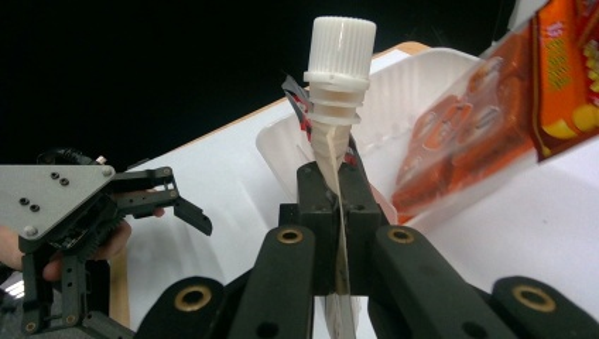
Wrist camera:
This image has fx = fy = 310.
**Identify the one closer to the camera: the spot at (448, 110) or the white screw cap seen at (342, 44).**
white screw cap seen at (342, 44)

